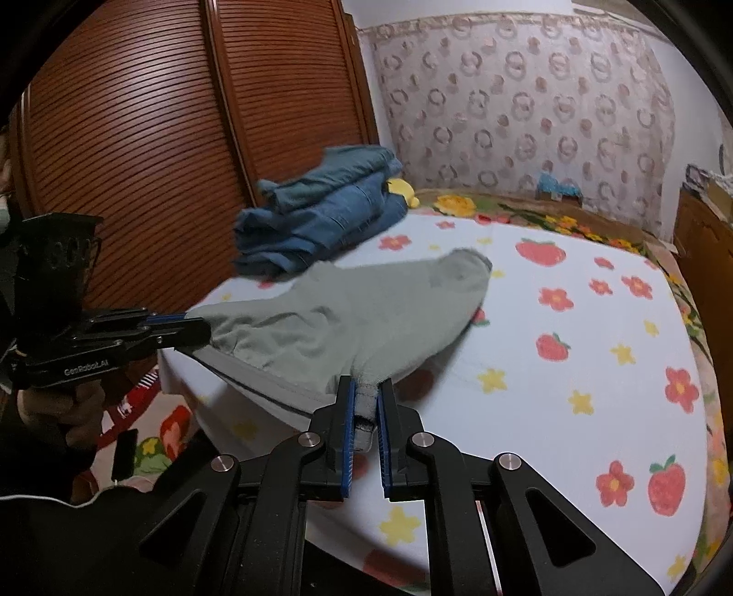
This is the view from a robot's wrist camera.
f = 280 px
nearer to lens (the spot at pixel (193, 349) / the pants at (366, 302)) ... spot at pixel (193, 349)
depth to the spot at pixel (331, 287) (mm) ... 306
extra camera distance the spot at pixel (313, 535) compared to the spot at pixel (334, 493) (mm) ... 103
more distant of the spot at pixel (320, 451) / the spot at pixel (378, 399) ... spot at pixel (378, 399)
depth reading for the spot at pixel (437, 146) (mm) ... 1893
